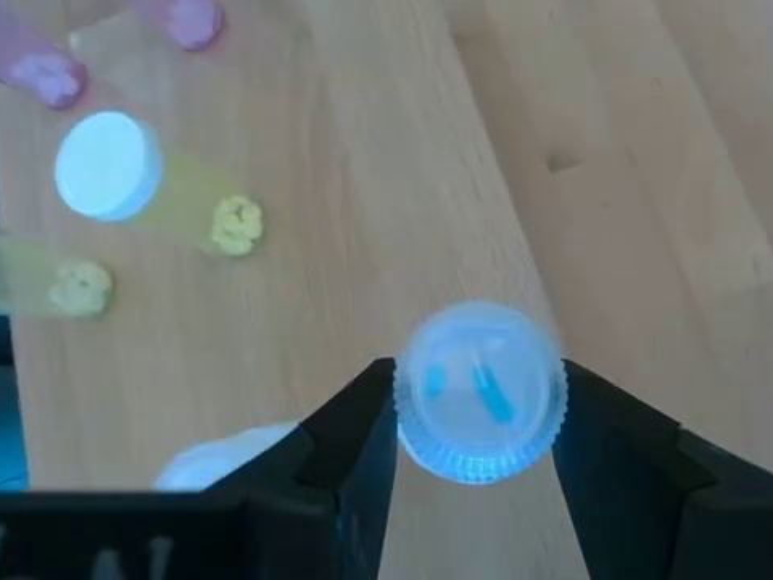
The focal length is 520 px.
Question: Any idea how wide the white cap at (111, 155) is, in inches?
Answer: Around 1.1in, I'd say.

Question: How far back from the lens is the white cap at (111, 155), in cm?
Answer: 12.9cm from the camera.

